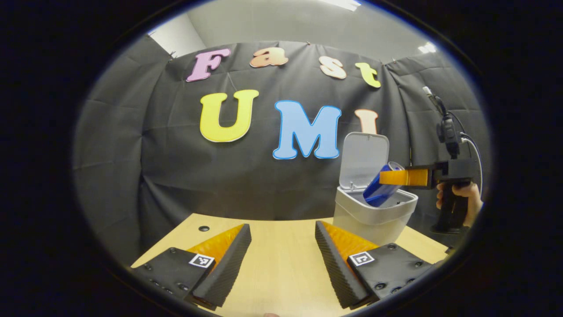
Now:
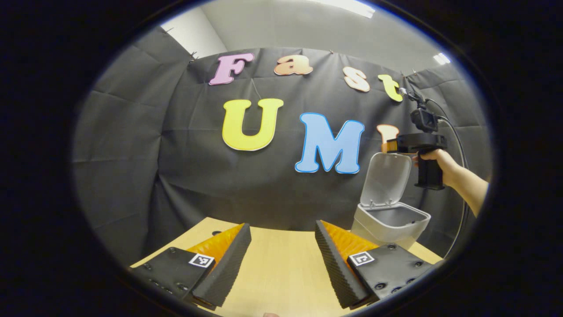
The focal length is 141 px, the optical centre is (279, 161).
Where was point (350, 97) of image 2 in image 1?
[326, 84]
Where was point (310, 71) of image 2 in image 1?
[285, 62]
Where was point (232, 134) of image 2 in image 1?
[210, 128]
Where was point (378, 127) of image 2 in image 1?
[356, 111]
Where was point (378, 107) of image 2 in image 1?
[355, 93]
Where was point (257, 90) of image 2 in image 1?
[234, 82]
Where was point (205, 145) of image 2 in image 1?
[184, 141]
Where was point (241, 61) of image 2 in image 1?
[217, 57]
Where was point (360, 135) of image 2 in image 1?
[338, 120]
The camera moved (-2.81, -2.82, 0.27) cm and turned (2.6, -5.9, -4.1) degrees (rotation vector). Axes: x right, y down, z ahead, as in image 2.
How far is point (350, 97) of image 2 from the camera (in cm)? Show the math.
Match in image 1: (326, 84)
Lens distortion: too large to triangulate
Estimated depth ≈ 52.5 cm
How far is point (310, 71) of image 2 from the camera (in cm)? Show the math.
Match in image 1: (285, 62)
Lens distortion: too large to triangulate
Estimated depth ≈ 53.7 cm
